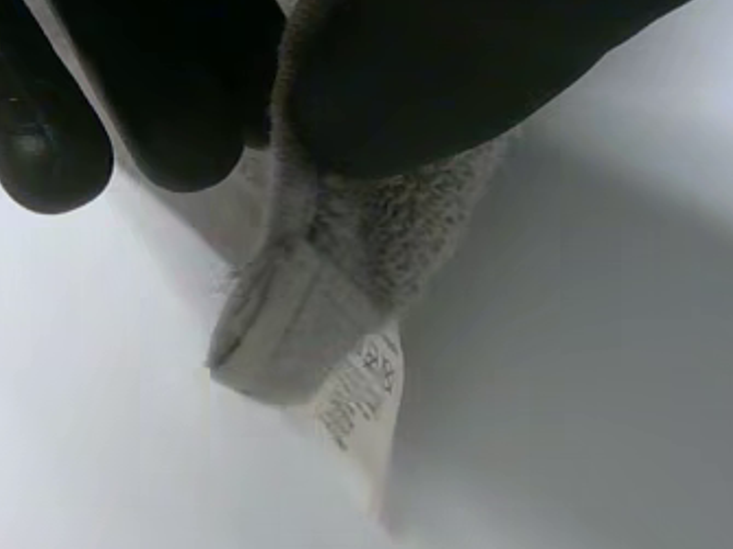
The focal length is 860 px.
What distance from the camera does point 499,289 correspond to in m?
0.207

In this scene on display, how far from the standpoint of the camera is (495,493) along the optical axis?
19.7cm

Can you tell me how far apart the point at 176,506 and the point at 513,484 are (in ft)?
0.309

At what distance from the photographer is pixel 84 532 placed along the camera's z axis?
0.815 ft

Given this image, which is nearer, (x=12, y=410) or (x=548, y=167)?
(x=548, y=167)

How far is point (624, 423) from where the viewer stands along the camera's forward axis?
0.189 meters

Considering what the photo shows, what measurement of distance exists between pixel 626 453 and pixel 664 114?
7.6 cm

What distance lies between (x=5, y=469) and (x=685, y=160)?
0.219 m

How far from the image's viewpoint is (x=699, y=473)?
181 mm

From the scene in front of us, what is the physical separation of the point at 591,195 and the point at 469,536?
82mm

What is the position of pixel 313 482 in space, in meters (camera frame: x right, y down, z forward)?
(-0.014, 0.051, 0.219)

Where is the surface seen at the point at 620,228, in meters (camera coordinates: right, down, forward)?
(0.056, -0.011, 0.198)

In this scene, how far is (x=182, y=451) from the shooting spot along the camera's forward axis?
0.240 metres

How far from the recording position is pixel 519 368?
7.91 inches

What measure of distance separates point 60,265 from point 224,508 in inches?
4.26

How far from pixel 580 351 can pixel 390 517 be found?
59 mm

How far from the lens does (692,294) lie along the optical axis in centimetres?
18.9

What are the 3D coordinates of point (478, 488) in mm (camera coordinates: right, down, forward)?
(24, 47, 199)

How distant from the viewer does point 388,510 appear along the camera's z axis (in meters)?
0.207

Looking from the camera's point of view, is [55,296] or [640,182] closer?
[640,182]

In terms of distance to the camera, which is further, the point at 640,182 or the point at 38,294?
the point at 38,294
